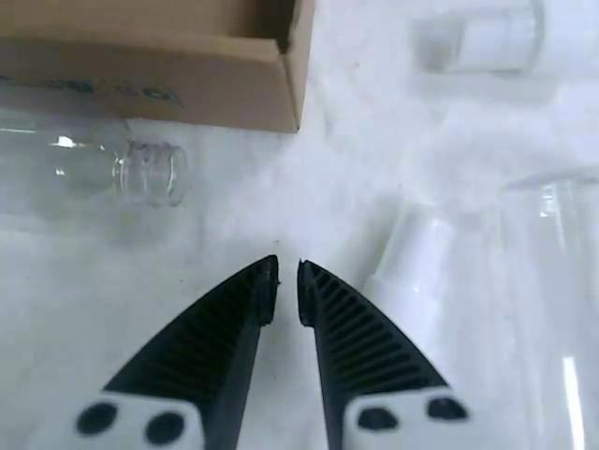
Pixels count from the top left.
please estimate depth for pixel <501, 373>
I'd estimate 13.5 cm.
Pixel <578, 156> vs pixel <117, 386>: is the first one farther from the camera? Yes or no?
Yes
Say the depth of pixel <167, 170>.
15.0 cm, roughly.
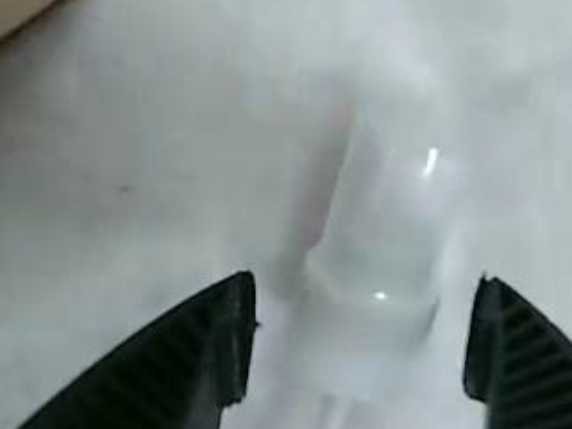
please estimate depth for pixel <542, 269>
I'd estimate 13.5 cm.
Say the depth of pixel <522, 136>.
12.7 cm, roughly.
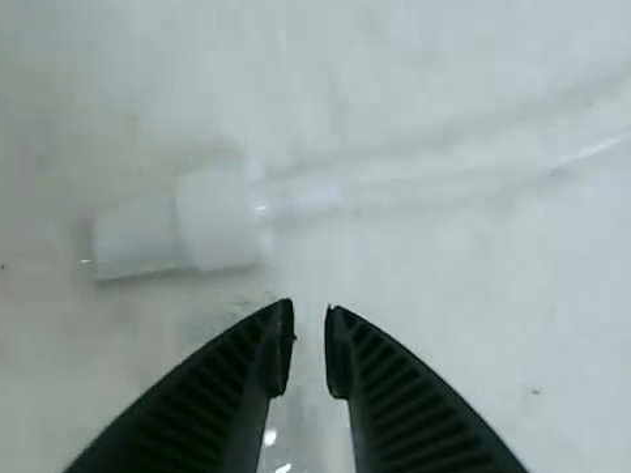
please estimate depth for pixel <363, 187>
I'd estimate 14.7 cm.
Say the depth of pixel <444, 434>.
9.5 cm, roughly.
